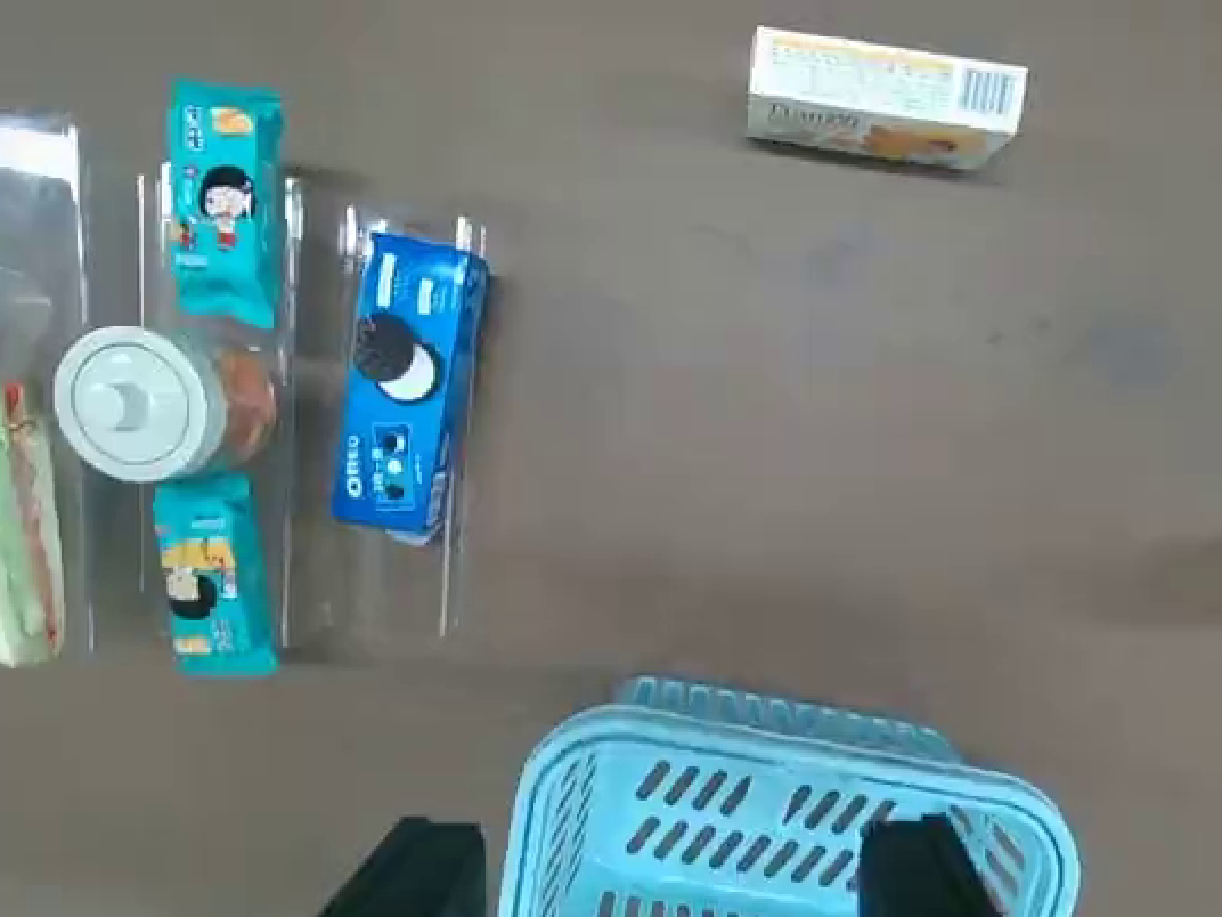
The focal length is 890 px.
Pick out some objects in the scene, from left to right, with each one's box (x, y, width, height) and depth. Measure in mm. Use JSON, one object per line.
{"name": "jar with white lid", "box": [52, 326, 224, 155], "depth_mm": 439}
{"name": "light blue snack packet", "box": [153, 472, 125, 203], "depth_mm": 504}
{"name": "light blue snack packet", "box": [169, 80, 116, 251], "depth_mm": 467}
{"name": "blue Oreo box", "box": [333, 233, 155, 310], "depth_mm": 523}
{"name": "white cardboard box", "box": [748, 27, 280, 142], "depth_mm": 496}

